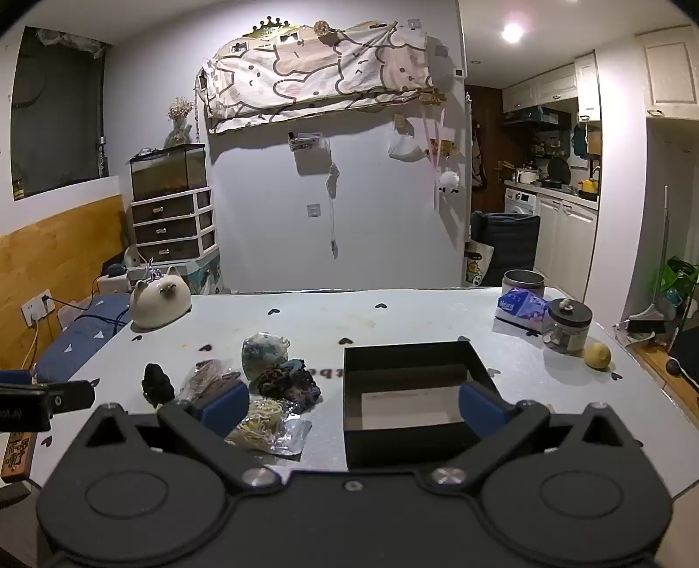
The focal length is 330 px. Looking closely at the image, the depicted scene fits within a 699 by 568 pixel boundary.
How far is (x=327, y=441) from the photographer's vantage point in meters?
0.41

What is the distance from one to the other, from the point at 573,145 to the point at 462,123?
2.11 meters

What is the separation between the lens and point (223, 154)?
1274 millimetres

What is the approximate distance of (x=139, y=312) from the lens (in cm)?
68.3

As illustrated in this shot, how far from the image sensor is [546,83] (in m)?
1.96

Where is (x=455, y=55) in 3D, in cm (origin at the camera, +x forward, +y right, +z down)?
(105.6, 43.1, -107.4)

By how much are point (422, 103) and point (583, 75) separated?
1.54 m

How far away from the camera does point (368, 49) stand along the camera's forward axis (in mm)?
1054

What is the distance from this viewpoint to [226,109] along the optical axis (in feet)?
3.75

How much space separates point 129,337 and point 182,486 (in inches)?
32.46

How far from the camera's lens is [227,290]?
1537 millimetres

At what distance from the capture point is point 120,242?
4.425 feet

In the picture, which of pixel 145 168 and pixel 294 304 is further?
pixel 145 168

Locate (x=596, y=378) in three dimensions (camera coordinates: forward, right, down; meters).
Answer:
(0.468, 0.443, 0.139)

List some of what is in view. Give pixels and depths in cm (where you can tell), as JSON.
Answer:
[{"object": "box", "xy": [413, 393], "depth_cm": 48.9}, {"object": "tissue pack", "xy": [522, 308], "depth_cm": 64.4}, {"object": "lemon", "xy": [597, 354], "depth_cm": 48.4}, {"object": "glass jar", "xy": [568, 326]}]

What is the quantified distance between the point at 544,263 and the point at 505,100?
1904 mm

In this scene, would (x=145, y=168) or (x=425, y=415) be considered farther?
(x=145, y=168)

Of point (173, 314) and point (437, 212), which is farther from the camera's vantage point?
point (437, 212)
